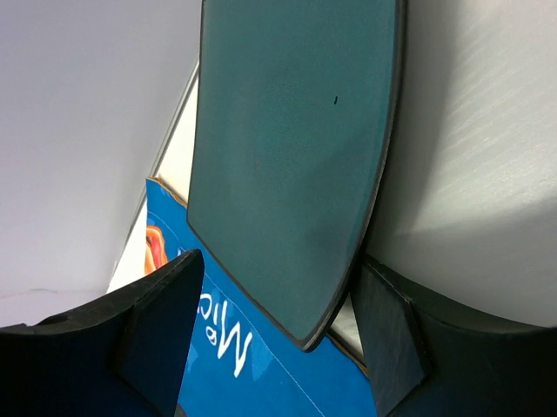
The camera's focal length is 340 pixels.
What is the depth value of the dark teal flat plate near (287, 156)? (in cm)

Roughly 17.0 centimetres.

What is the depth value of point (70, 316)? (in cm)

Roughly 7.5 centimetres.

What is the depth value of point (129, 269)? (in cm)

Roughly 67.1 centimetres.

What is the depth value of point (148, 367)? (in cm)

Roughly 8.6 centimetres.

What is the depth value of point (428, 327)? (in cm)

Roughly 6.9 centimetres.

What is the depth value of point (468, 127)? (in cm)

Roughly 11.1 centimetres.

